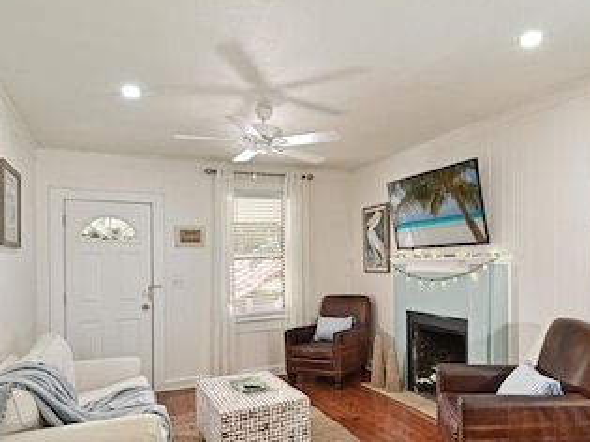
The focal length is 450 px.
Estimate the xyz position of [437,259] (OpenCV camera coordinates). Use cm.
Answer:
(137, 38, 418)

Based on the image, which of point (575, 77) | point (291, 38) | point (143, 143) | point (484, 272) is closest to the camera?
point (291, 38)

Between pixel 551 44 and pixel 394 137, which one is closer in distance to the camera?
pixel 551 44

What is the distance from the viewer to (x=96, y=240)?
465 cm

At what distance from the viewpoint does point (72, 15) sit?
7.06ft

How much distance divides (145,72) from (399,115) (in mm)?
1913

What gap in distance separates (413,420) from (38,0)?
145 inches

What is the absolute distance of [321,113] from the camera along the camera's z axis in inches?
137

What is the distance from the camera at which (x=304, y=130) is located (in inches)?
154

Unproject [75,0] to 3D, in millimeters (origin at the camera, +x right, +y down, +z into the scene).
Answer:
(-936, -943, 2026)

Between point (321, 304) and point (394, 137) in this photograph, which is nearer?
point (394, 137)

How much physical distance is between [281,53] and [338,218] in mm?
3433

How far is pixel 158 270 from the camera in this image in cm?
483

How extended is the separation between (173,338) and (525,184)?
12.3 feet

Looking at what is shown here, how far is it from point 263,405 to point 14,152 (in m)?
2.67

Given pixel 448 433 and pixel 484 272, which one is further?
pixel 484 272

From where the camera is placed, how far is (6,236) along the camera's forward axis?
305cm

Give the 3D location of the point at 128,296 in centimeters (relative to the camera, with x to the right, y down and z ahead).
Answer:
(-172, 81, 471)

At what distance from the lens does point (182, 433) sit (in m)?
3.44

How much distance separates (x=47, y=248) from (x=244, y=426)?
2.88 m

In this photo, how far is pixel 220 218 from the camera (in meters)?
4.98

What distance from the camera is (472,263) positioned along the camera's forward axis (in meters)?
3.74

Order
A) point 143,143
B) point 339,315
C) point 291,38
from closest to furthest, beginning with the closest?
1. point 291,38
2. point 143,143
3. point 339,315
